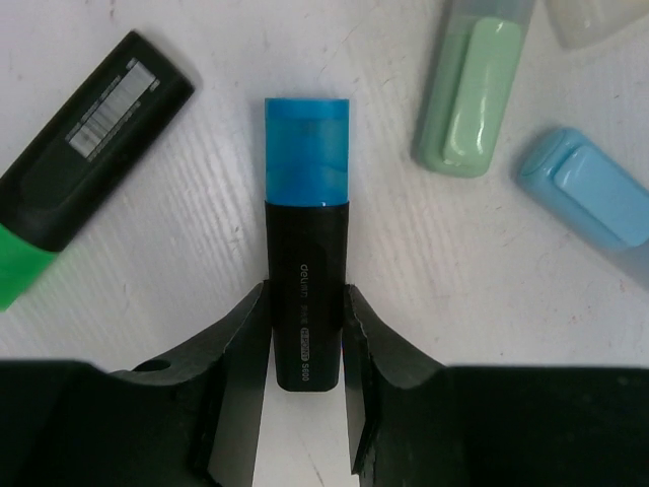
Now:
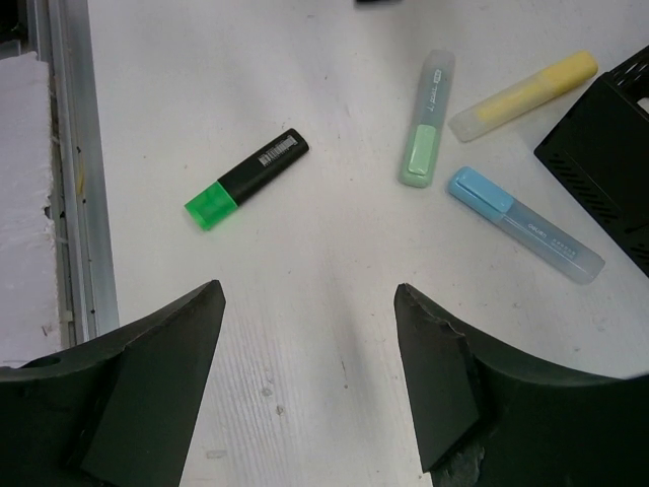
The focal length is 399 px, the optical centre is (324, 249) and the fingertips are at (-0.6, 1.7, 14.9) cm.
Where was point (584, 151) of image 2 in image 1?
out of view
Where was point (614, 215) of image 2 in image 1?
out of view
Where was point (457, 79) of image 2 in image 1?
out of view
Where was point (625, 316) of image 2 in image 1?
out of view
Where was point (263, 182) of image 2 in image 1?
[100, 192]
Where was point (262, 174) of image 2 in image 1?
[88, 177]
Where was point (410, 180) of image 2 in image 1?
[442, 168]
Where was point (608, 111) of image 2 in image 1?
out of view
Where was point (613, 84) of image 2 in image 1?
out of view
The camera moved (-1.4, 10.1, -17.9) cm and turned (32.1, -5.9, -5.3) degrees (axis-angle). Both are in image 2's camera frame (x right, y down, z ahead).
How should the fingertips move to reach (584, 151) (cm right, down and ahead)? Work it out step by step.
In image 1: out of view, so can't triangulate
Estimated depth ≈ 26.1 cm
Right of the camera ≈ 17.3 cm
Down from the camera ≈ -6.5 cm
From the fingertips = (right, down, depth) - fingertips = (17.3, -6.5, 26.1) - (-0.6, 1.7, 14.9) = (17.9, -8.2, 11.2) cm
If I closed now, would that point be between the fingertips? no
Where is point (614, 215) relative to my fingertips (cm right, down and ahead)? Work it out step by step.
In image 1: out of view, so can't triangulate
Estimated depth ≈ 27.0 cm
Right of the camera ≈ 19.9 cm
Down from the camera ≈ -2.3 cm
From the fingertips = (right, down, depth) - fingertips = (19.9, -2.3, 27.0) - (-0.6, 1.7, 14.9) = (20.5, -4.0, 12.1) cm
If I closed now, would that point be between the fingertips? no
